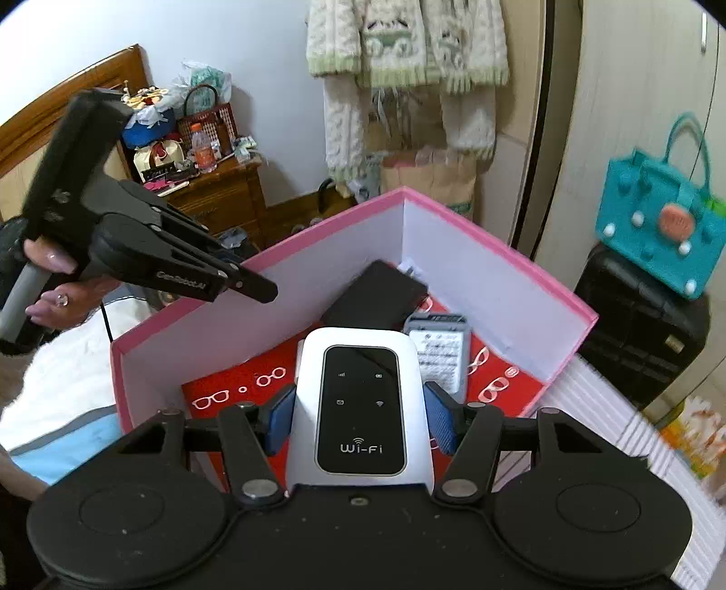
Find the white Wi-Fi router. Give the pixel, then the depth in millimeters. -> column 359, row 400, 121 mm
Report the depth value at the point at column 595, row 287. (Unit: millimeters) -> 624
